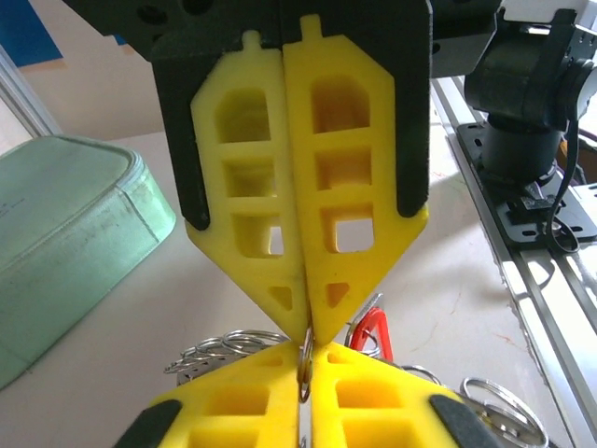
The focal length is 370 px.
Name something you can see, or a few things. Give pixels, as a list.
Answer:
- red-tagged key (370, 329)

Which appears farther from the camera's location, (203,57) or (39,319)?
(39,319)

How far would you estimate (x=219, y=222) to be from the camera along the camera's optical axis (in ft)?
0.25

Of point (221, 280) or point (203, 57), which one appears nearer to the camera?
point (203, 57)

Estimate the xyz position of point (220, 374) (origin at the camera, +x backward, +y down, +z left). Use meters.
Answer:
(-0.075, 0.031, 0.016)

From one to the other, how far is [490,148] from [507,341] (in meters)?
0.18

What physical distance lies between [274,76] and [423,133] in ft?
0.10

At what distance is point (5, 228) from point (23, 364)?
123 millimetres

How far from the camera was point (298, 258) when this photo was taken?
76mm

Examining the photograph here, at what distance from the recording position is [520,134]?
0.32 meters

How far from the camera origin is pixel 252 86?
0.07m

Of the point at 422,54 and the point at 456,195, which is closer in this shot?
the point at 422,54

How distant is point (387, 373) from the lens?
2.88 inches

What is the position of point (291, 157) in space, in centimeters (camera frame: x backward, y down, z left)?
(-7.1, -1.3, 0.1)

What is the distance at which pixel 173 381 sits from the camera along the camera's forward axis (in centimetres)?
28.4

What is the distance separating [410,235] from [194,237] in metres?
0.04

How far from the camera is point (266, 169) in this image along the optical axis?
0.07 metres

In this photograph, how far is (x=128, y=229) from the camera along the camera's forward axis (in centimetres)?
36.7
